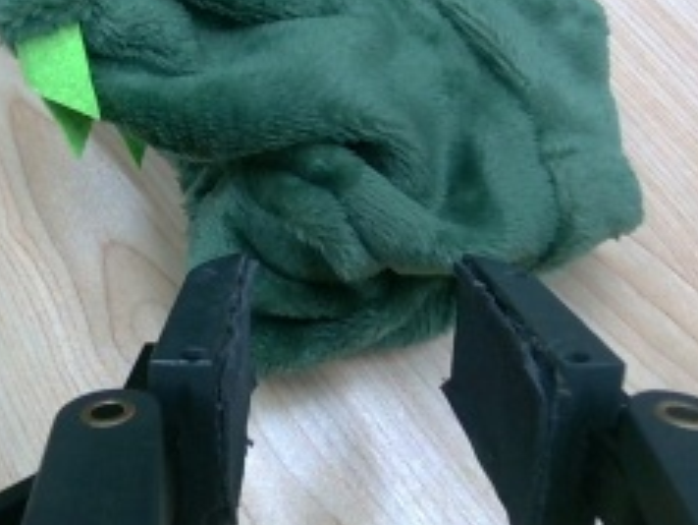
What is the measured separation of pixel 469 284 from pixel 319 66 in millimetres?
55

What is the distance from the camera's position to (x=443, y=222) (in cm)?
13.1

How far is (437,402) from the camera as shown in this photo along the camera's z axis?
0.16 metres

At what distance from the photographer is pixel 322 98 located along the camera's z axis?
0.398ft

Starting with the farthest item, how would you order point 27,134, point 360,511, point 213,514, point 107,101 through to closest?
point 27,134 > point 360,511 > point 107,101 > point 213,514

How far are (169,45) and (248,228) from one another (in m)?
0.04

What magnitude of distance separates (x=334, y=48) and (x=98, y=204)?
0.271ft

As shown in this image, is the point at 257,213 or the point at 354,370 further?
the point at 354,370

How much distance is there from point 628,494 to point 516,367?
0.02 metres

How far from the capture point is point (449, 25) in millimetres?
146

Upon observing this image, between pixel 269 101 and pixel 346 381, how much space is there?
73 millimetres

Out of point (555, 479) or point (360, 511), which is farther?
point (360, 511)

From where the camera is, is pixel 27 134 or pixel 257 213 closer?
pixel 257 213

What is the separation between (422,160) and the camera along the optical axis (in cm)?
13.1

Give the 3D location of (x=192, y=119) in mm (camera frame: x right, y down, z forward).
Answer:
(-30, -28, 122)

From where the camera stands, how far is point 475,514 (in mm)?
151

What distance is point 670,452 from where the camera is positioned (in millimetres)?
65

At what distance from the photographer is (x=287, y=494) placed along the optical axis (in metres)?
0.15

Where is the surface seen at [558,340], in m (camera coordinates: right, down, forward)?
(0.025, 0.009, 0.078)

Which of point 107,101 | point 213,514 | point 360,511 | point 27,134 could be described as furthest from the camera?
point 27,134

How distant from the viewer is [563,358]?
0.07 meters

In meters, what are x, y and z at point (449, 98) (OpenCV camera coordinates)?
(0.021, -0.036, 0.141)
